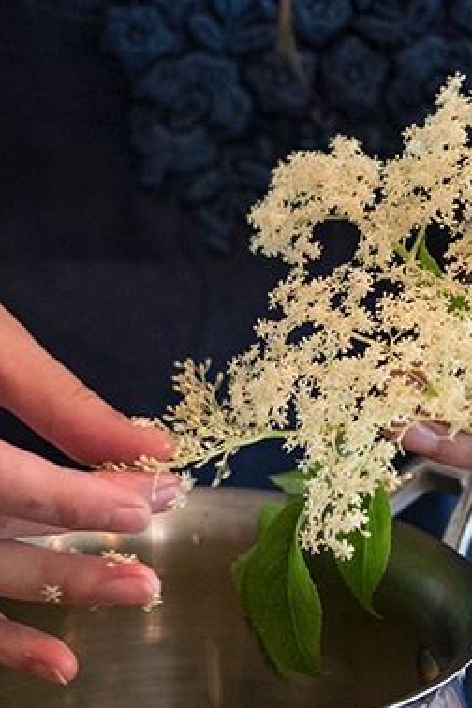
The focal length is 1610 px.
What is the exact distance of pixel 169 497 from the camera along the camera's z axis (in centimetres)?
56

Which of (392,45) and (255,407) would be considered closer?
(255,407)

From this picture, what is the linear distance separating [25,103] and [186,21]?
11cm

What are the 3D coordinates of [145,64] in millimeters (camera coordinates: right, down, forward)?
(-51, -162, 907)

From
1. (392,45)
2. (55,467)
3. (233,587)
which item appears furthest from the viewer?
(392,45)

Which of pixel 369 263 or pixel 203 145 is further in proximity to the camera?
pixel 203 145

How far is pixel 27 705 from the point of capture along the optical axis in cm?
71

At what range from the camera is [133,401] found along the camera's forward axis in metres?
0.91

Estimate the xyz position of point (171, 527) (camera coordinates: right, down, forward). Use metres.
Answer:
(-0.03, 0.08, 0.71)

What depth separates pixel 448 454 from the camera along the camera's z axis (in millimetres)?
604

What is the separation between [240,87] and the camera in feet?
3.00

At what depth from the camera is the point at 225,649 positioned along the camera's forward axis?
0.72 metres

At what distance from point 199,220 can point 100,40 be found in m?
0.11

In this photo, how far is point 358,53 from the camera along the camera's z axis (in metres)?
0.90

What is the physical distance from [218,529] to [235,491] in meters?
0.02

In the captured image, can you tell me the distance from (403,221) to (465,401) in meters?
0.10

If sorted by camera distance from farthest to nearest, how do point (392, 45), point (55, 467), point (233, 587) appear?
point (392, 45) → point (233, 587) → point (55, 467)

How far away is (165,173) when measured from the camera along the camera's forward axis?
0.92 metres

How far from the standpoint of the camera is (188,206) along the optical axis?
93 cm

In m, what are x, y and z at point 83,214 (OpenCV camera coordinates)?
(-0.09, -0.08, 0.94)

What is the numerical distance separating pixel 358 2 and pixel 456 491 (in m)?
0.31

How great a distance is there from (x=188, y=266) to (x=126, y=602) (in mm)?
392
